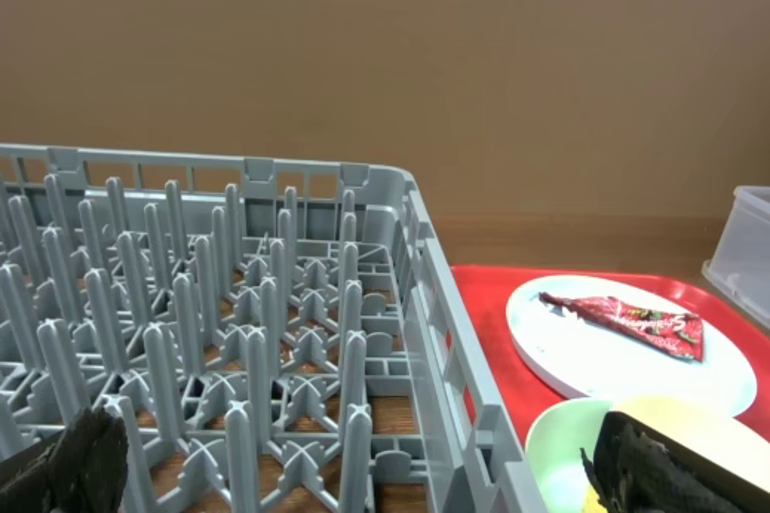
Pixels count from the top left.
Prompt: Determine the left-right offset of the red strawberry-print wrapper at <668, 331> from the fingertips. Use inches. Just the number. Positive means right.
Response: +10.4

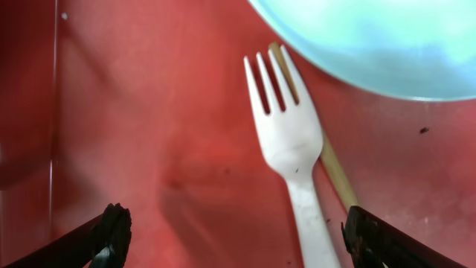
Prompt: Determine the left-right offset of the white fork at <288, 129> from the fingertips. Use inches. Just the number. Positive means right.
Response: +0.9

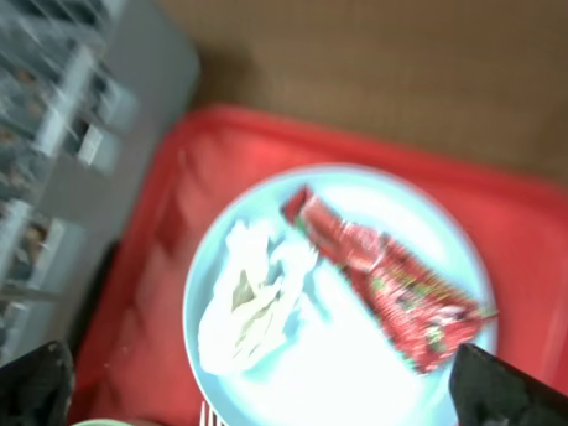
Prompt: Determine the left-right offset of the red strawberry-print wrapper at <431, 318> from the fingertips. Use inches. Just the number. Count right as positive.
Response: +3.9

